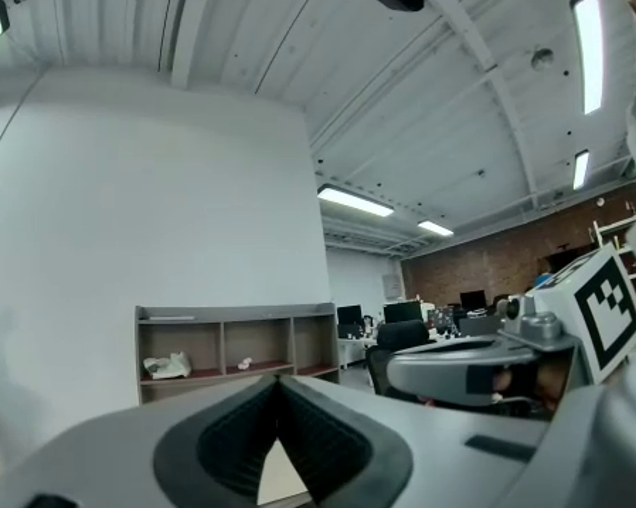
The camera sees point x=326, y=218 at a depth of 140.1 inches.
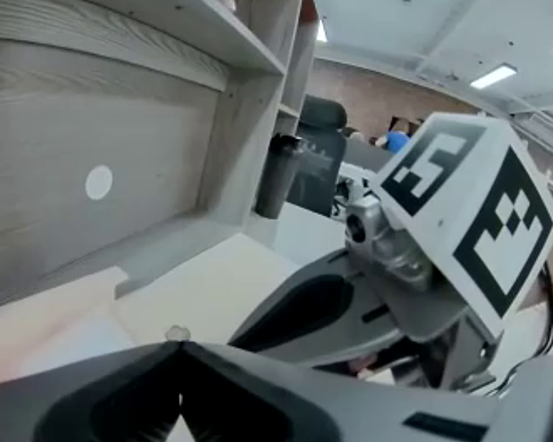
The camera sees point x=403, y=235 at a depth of 5.4 inches.
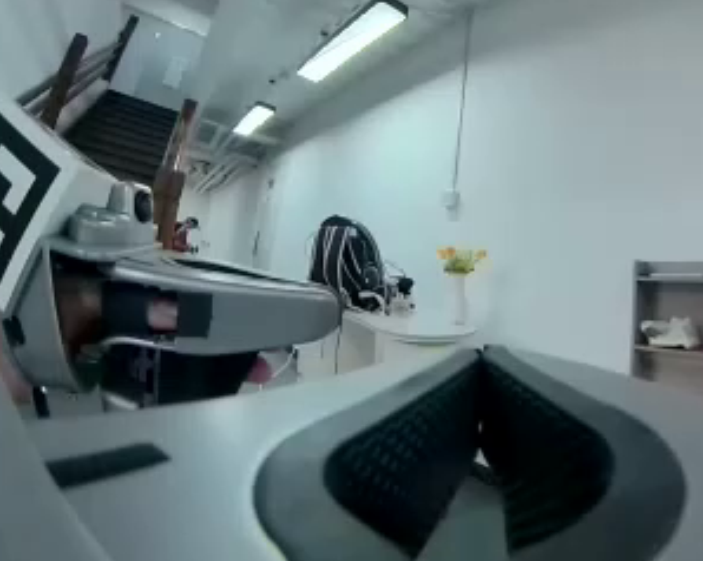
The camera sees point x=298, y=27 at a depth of 95.8 inches.
